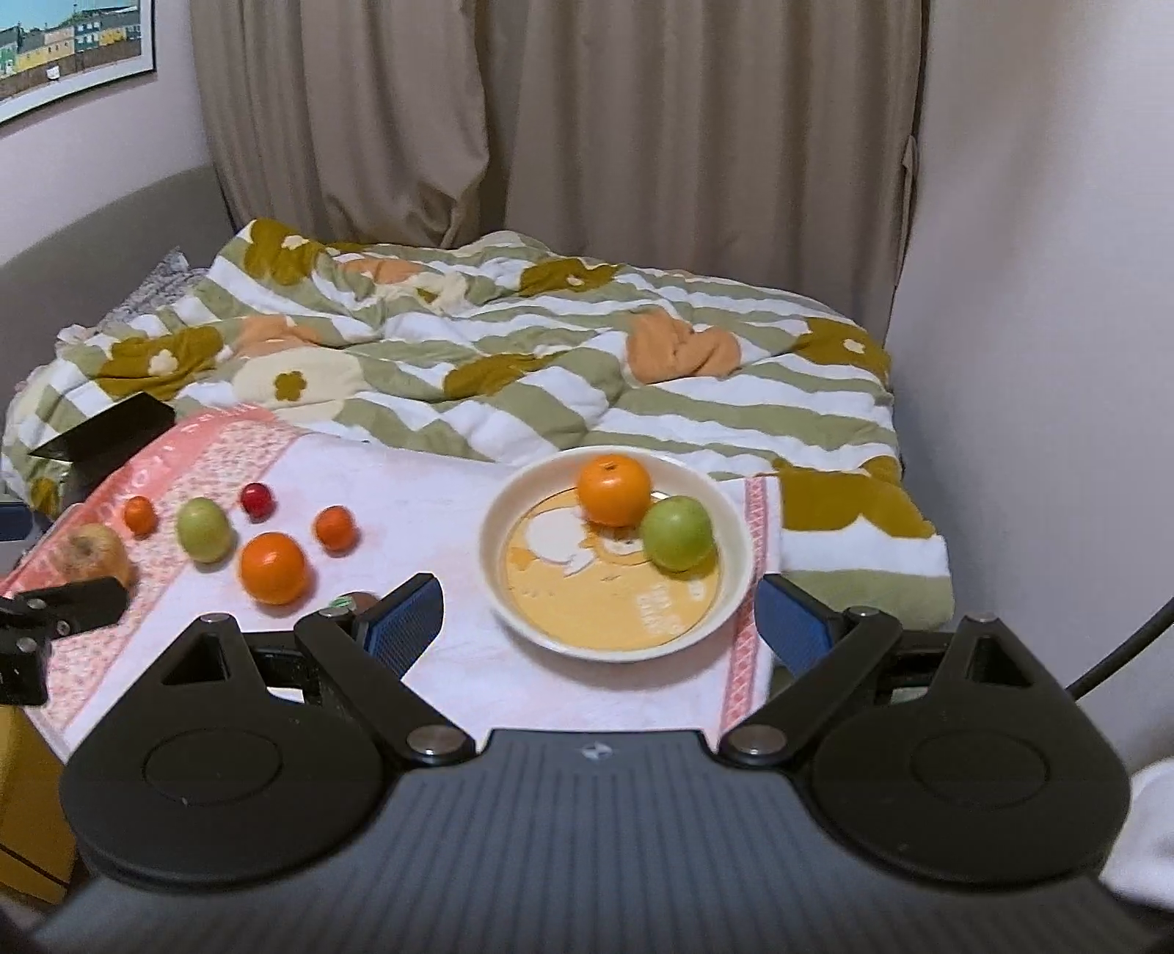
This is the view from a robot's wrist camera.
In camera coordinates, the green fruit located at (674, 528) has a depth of 0.376 m.
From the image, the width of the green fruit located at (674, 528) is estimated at 0.051 m.
